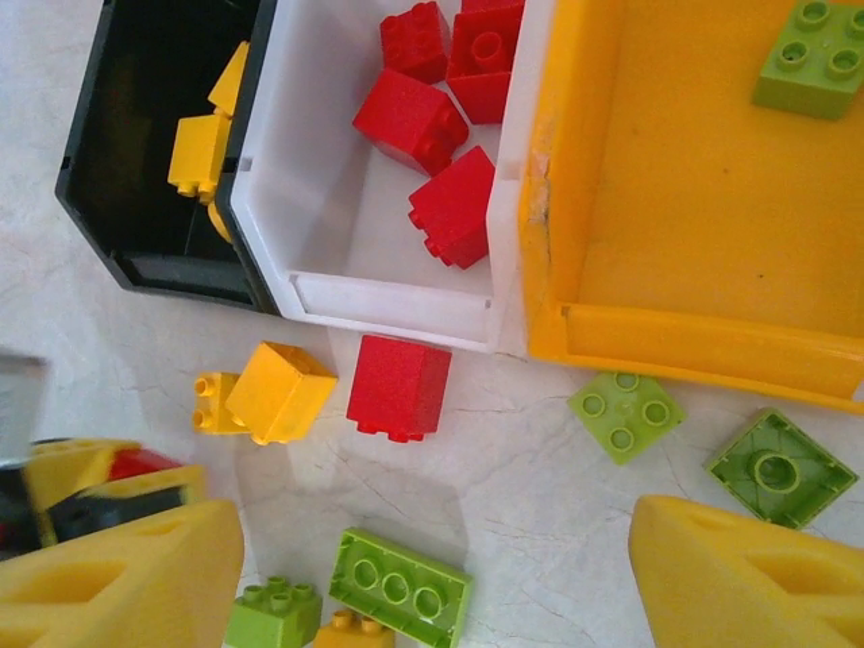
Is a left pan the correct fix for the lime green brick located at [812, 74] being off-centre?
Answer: no
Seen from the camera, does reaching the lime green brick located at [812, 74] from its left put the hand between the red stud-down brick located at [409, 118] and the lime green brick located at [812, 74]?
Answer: yes
